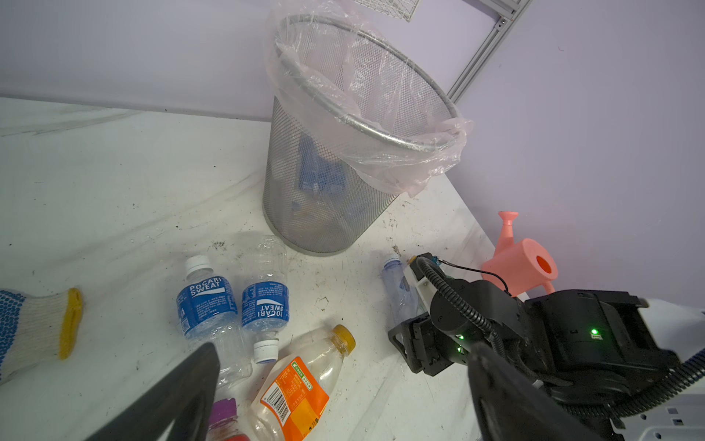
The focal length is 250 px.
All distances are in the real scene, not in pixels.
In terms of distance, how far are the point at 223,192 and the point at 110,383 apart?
0.290m

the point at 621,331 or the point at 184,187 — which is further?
the point at 184,187

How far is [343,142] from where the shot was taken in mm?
255

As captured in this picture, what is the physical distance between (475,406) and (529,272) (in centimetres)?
55.6

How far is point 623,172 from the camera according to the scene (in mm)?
538

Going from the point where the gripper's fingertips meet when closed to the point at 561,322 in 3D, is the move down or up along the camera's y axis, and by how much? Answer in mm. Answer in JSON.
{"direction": "down", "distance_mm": 44}

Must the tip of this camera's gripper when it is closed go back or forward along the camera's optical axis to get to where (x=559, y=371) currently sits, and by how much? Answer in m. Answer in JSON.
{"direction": "forward", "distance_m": 0.131}

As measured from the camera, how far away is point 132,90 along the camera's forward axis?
0.490 meters

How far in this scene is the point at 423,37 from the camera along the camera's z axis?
0.642 m

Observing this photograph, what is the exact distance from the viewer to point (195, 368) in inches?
3.14

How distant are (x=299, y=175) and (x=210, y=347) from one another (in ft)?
0.881

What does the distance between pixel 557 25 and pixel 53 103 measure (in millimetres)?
1073

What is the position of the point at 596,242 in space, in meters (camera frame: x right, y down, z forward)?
(0.594, 0.058, 0.587)

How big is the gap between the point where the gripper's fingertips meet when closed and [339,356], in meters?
0.299

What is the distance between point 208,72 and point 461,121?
0.507 meters

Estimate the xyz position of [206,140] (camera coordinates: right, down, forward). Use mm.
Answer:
(-291, -149, 516)

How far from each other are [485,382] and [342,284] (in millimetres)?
381

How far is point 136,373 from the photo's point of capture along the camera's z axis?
0.952 feet

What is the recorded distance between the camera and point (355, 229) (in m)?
0.425

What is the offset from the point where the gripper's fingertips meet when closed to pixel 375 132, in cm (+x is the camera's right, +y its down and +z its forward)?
(2.9, -12.8, 14.8)

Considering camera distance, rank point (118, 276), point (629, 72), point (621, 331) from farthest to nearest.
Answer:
point (629, 72)
point (118, 276)
point (621, 331)

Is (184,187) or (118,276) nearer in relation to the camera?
(118,276)

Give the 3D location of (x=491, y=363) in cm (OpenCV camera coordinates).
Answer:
(4.8, 4.6, 8.3)

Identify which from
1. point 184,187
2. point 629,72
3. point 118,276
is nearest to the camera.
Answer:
point 118,276

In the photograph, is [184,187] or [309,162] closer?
[309,162]

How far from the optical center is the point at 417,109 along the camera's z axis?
413 millimetres

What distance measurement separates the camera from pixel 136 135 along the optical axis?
0.459 meters
